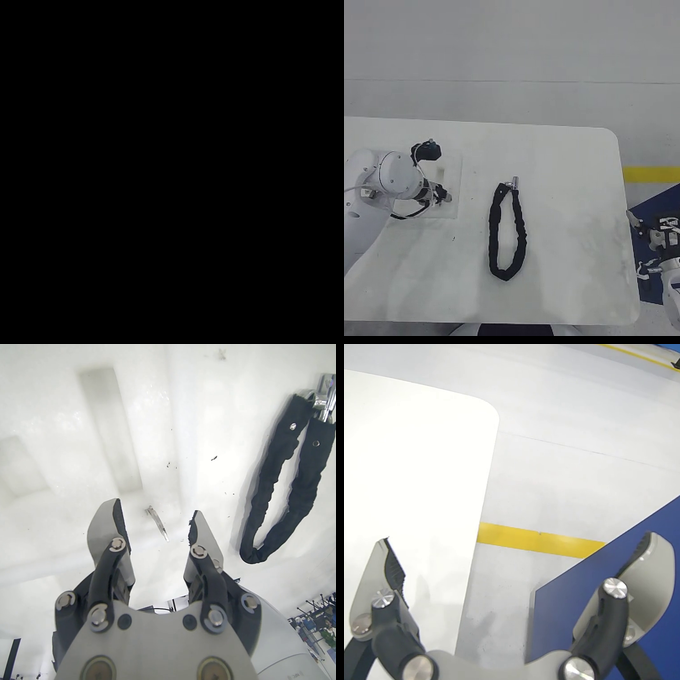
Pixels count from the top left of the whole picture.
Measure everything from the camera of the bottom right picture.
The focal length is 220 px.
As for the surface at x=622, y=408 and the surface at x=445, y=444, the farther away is the surface at x=622, y=408.
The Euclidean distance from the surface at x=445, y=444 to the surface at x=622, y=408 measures 1.73 m.
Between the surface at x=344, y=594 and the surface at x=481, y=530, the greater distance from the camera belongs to the surface at x=481, y=530.
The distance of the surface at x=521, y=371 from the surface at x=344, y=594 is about 1.79 m.
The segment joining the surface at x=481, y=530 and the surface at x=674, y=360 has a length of 2.92 m.
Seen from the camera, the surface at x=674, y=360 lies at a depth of 2.28 m.
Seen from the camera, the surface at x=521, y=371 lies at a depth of 1.58 m.
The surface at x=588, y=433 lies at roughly 1.35 m from the camera.
